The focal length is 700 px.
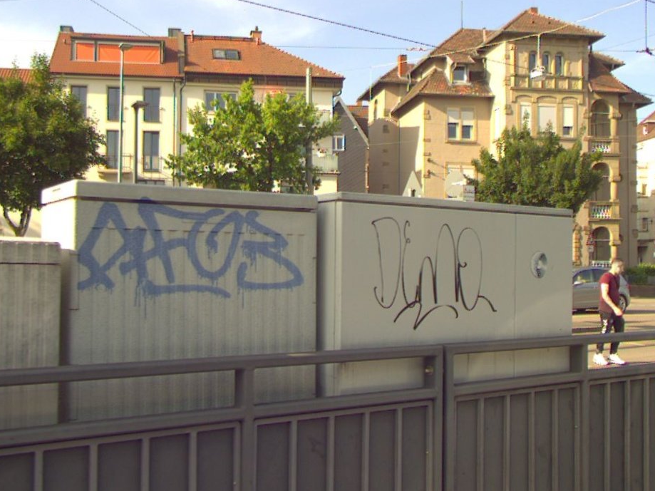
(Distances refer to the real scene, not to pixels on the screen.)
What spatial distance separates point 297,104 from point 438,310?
3041 cm

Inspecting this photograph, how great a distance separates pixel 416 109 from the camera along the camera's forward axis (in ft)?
154

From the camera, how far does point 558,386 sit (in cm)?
911

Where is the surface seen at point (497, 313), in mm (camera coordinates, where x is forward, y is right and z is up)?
(2548, 587, -232)

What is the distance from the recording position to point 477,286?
2.49 meters

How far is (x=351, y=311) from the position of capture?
7.01 ft

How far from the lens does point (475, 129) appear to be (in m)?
47.3

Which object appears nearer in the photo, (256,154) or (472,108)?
(256,154)

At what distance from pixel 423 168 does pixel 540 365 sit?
36.3 metres

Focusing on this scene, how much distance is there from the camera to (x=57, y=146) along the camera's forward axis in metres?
33.5

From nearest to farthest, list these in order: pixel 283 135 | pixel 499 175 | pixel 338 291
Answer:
pixel 338 291 → pixel 283 135 → pixel 499 175

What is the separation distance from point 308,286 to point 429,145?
45.4 metres

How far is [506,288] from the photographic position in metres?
2.58

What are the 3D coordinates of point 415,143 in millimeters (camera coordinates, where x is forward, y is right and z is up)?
(47199, 5664, 6441)

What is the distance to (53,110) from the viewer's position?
3037cm

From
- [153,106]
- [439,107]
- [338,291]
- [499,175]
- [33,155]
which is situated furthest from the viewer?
[153,106]

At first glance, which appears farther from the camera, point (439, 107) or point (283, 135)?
point (439, 107)

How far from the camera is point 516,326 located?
8.48 feet

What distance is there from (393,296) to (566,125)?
47.6 meters

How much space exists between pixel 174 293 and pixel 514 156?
38248 millimetres

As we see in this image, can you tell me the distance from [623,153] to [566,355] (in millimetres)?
41344

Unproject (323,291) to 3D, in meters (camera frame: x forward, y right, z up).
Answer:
(2.13, -0.02, -0.13)

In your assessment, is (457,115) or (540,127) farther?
(457,115)
